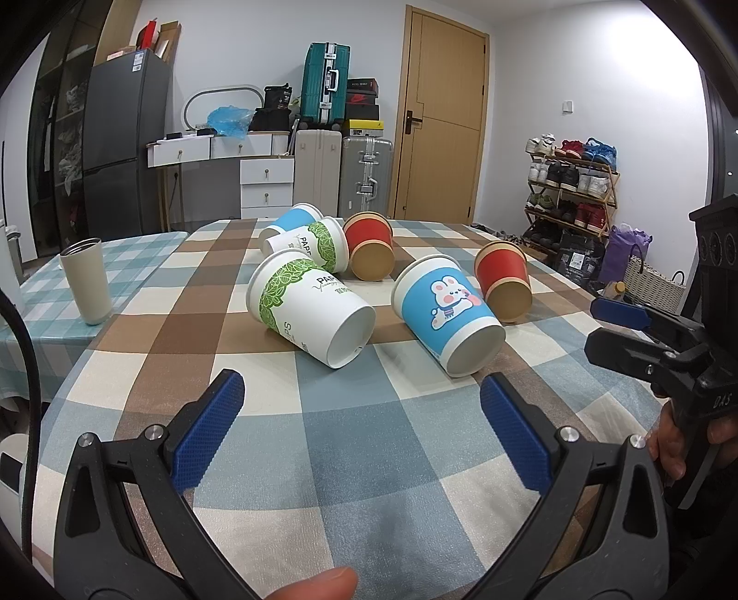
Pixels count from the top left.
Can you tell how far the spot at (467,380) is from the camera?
~202 millimetres.

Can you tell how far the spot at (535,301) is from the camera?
~339 millimetres.

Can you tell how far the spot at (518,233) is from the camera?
~2253 millimetres.

